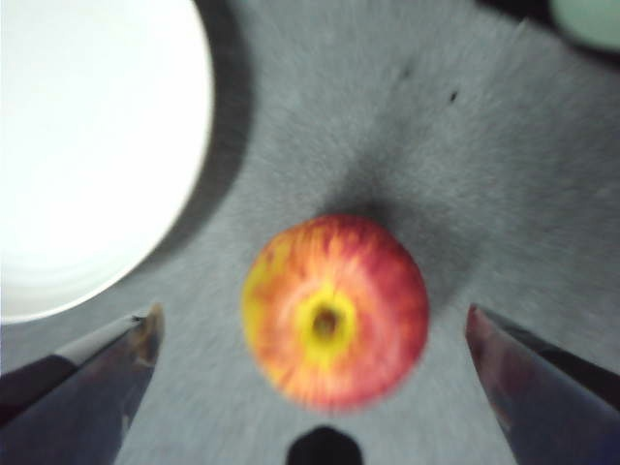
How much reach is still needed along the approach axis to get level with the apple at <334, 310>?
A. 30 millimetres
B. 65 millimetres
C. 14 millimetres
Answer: C
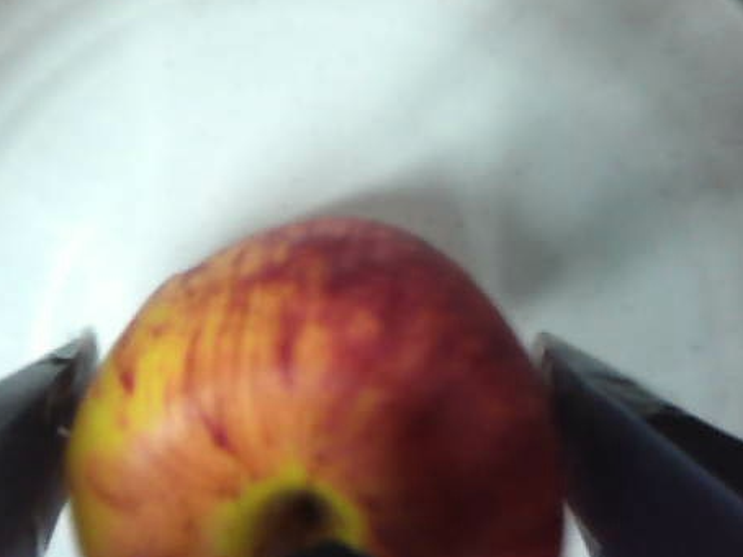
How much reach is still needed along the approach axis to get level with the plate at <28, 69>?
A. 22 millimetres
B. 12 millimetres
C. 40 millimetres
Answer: A
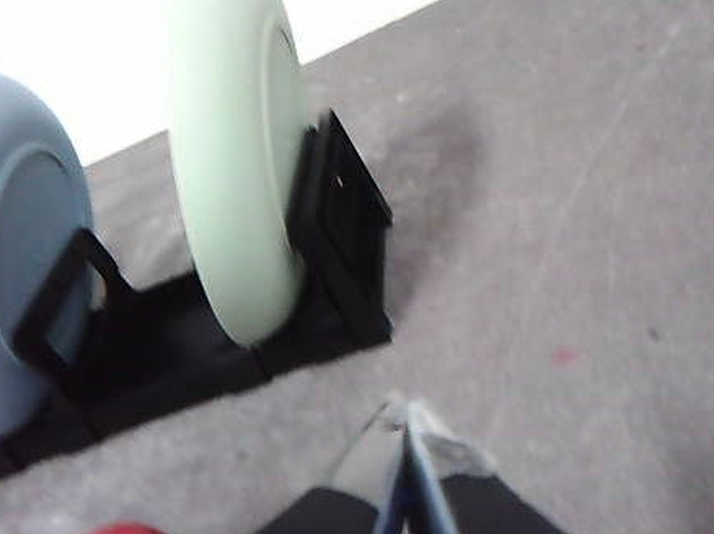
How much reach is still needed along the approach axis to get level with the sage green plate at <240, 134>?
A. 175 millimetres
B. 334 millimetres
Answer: A
